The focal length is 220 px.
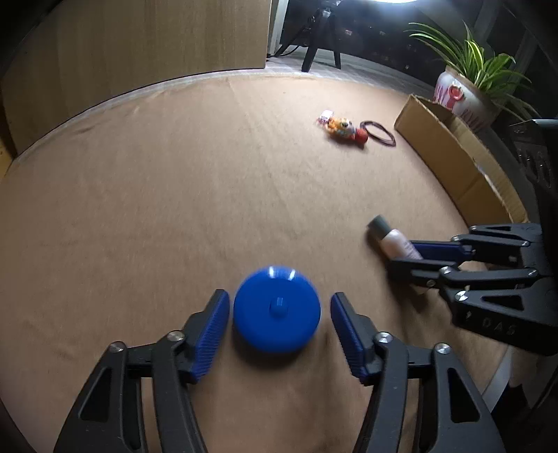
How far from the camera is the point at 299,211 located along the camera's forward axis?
6.37 inches

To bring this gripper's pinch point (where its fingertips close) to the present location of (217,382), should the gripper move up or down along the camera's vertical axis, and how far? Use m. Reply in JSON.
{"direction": "down", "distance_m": 0.049}

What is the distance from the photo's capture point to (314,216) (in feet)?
0.531

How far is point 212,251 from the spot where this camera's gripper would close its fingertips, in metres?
0.052

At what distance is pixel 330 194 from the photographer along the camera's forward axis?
17.5 centimetres

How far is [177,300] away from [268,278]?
6.0 cm

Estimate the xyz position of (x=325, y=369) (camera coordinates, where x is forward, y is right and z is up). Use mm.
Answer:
(112, 28, -81)

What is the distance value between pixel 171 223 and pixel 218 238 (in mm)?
39

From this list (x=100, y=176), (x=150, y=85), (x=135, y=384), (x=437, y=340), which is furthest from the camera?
(x=150, y=85)

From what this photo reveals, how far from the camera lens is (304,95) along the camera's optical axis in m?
0.259

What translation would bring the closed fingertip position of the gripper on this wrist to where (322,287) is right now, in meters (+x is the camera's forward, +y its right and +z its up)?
(0.006, 0.028, 0.002)

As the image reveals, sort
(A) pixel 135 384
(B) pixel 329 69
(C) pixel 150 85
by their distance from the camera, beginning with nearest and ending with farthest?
(A) pixel 135 384, (C) pixel 150 85, (B) pixel 329 69

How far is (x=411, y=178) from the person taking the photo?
0.693 ft

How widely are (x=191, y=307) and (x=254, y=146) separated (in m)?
0.150

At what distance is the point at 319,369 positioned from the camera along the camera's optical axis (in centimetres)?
11.2

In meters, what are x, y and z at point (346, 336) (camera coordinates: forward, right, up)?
(0.086, 0.029, -0.044)

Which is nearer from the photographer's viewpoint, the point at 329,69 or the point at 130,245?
the point at 130,245

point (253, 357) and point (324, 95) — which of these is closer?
point (253, 357)

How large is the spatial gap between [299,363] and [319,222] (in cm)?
10.0

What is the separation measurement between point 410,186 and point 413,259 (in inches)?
4.58

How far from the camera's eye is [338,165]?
0.639ft

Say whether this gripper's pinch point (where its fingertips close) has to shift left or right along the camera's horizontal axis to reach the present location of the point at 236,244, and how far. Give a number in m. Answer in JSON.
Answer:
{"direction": "left", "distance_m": 0.029}

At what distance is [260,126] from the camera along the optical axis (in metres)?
0.206

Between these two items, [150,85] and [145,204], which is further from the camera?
[150,85]

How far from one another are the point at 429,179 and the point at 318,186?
16.9 cm

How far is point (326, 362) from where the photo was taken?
0.375ft

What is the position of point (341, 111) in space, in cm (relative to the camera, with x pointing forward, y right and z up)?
(25.4, 8.5, 17.6)
